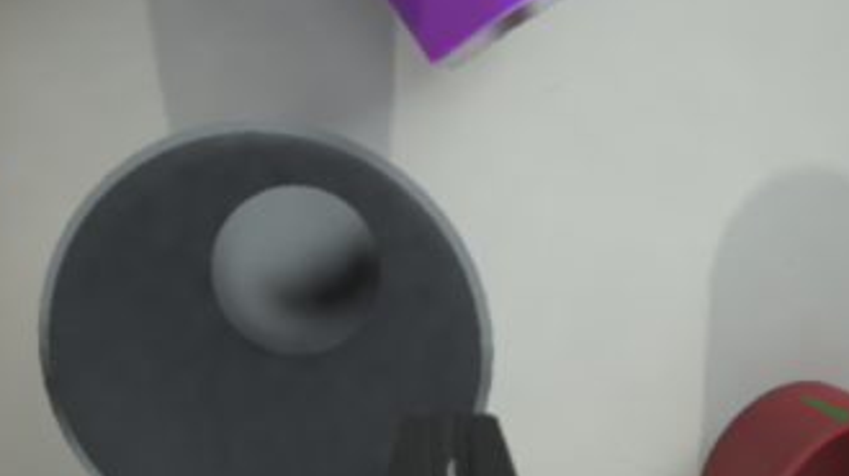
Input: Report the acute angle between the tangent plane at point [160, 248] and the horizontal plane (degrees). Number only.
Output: 80
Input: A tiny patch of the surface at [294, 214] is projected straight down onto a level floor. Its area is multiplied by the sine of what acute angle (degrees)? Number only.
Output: 90
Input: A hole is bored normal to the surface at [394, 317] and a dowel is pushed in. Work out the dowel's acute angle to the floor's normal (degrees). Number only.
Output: 76
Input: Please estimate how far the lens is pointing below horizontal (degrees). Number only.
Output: 81
